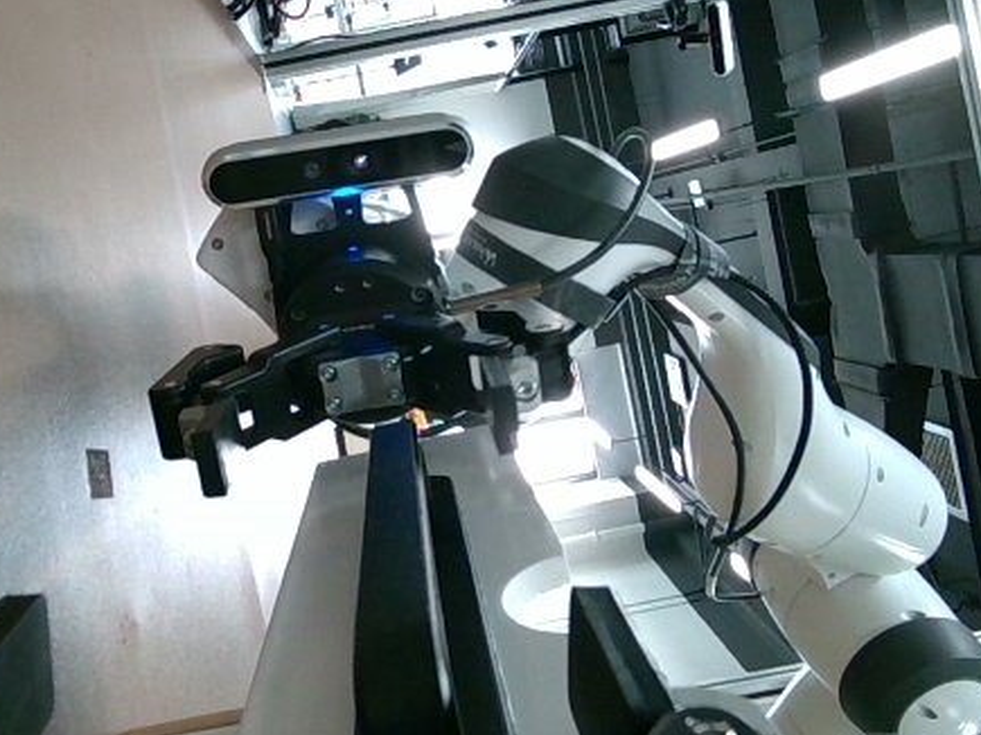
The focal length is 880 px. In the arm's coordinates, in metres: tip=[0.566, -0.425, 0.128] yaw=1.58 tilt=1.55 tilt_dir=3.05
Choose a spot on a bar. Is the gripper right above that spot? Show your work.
Bar: at (400, 627)
Where the gripper would land: (315, 606)
Error right in the image ≈ 0.001 m
Error up in the image ≈ -0.011 m
Image right, in the arm's axes = (cos(yaw), sin(yaw)) = (cos(1.58), sin(1.58)) = (-0.009, 1.000)
Image up, in the arm's axes = (-sin(yaw), cos(yaw)) = (-1.000, -0.009)
Move = error right * image right + error up * image up = 0.001 * (-0.009, 1.000) + (-0.011) * (-1.000, -0.009) = (0.011, 0.001) m
New position = tip + move = (0.566, -0.425) + (0.011, 0.001) = (0.577, -0.424) m
Length of the move = sqrt(0.011^2 + 0.001^2) = 0.011 m
Lined up (within 0.02 m)? 0.011 < 0.02, so yes
